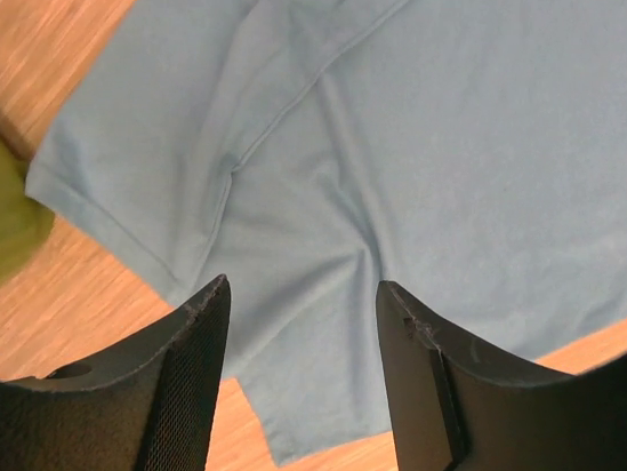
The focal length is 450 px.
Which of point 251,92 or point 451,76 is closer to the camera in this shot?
point 451,76

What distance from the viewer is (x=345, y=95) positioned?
27.7 centimetres

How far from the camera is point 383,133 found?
0.281 metres

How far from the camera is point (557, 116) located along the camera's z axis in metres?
0.262

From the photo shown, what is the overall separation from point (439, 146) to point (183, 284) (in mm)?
209

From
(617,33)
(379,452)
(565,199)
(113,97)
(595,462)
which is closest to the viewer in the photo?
(595,462)

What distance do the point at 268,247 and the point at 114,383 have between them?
0.842 feet

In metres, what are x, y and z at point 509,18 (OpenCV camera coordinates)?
(0.111, -0.122, 0.249)

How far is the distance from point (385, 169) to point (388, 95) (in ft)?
0.151

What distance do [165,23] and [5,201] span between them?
0.154 metres

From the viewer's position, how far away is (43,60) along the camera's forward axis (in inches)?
11.85

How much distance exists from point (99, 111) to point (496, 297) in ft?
0.985

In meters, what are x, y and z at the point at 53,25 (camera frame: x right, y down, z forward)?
(-0.172, -0.138, 0.292)

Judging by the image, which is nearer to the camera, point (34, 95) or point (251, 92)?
point (251, 92)

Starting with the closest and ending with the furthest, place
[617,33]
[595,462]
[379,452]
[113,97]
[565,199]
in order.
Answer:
1. [595,462]
2. [617,33]
3. [565,199]
4. [113,97]
5. [379,452]

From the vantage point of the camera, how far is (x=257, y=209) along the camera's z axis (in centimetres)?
31.2

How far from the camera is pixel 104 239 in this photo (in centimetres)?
33.9

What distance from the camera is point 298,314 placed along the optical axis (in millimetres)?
334

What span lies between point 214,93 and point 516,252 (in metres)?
0.223

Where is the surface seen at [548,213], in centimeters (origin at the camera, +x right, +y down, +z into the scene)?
(14.9, -1.4, 28.1)

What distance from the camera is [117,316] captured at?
0.363 meters

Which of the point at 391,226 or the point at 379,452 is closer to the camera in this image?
the point at 391,226

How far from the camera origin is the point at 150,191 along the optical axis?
0.320 meters
